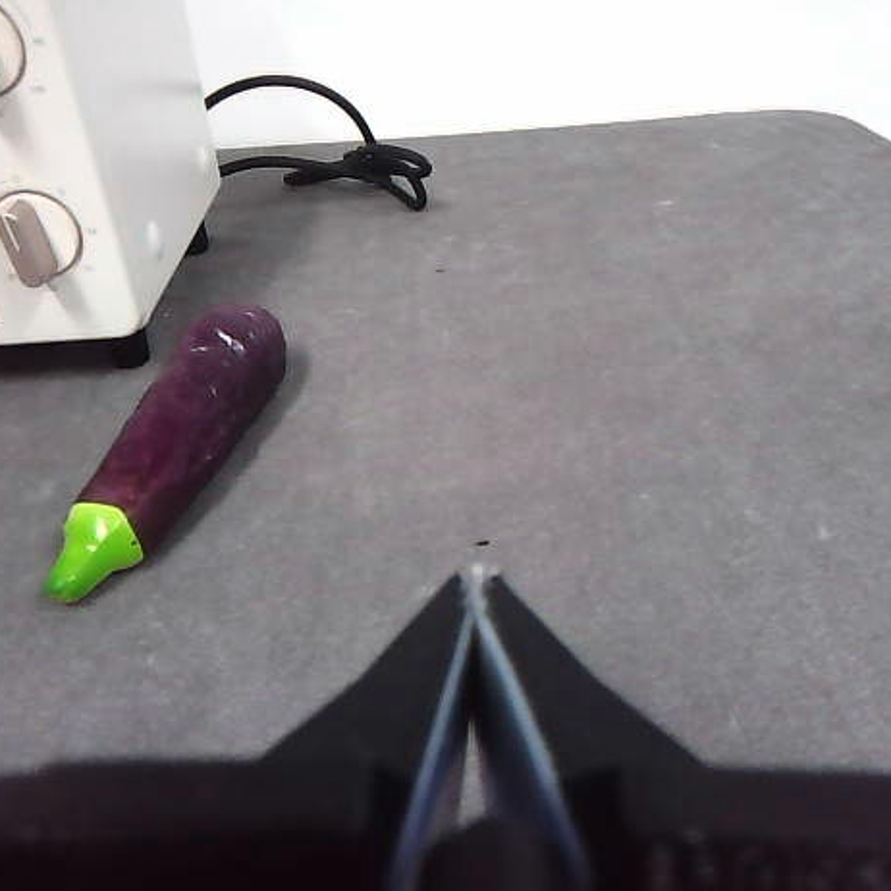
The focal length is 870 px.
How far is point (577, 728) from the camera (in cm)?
8.5
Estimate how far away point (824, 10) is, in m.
0.732
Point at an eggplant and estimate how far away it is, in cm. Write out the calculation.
Pixel: (224, 371)
Opposite edges: (122, 429), (203, 484)
Span in pixels = sqrt((203 - 122)^2 + (484 - 429)^2) = 98 px
Physical span: about 3.6 cm
Distance from the camera = focal length * physical span / span in pixels = 870 * 3.6 / 98 = 32.0 cm
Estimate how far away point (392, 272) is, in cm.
51.9
